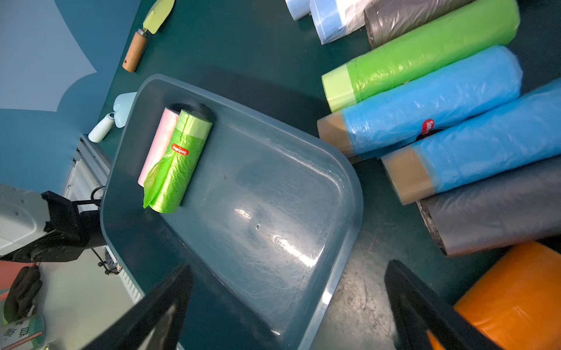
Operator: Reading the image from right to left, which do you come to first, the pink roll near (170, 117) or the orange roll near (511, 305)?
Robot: the orange roll
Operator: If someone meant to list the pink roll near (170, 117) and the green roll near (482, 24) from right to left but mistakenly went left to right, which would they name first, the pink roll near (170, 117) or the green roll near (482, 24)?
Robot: the pink roll
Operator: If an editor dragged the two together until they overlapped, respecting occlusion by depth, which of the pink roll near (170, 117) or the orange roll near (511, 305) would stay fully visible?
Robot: the orange roll
